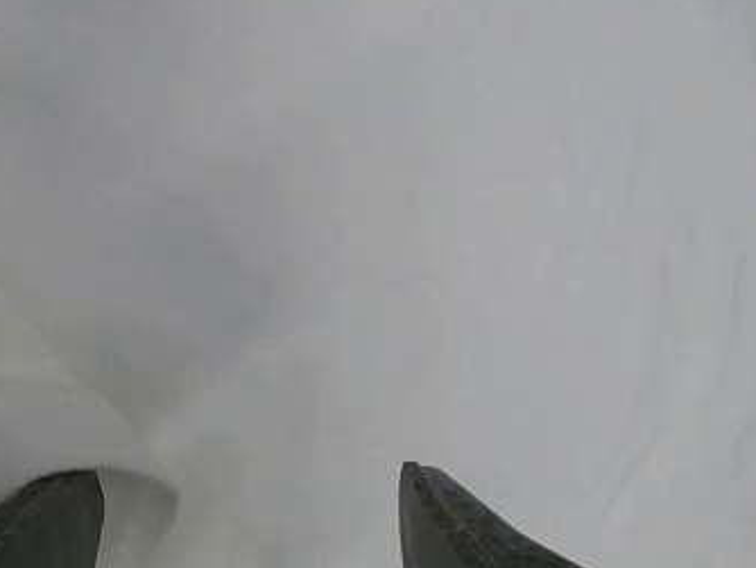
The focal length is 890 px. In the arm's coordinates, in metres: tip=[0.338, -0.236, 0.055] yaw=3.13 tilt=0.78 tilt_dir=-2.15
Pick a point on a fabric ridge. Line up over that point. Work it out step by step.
Fabric ridge: at (30, 394)
Where the gripper would land: (172, 426)
Gap right in the image: about -0.027 m
Gap up in the image: about 0.011 m
Image right, in the arm's axes = (cos(yaw), sin(yaw)) = (cos(3.13), sin(3.13)) = (-1.000, 0.012)
Image up, in the arm's axes = (-sin(yaw), cos(yaw)) = (-0.012, -1.000)
Move = gap right * image right + gap up * image up = -0.027 * (-1.000, 0.012) + 0.011 * (-0.012, -1.000) = (0.027, -0.011) m
Goal = tip + move = (0.338, -0.236) + (0.027, -0.011) = (0.365, -0.247) m
Length of the move = sqrt(0.027^2 + (-0.011)^2) = 0.029 m
Lined up before moving (within 0.02 m)? 0.029 >= 0.02, so no
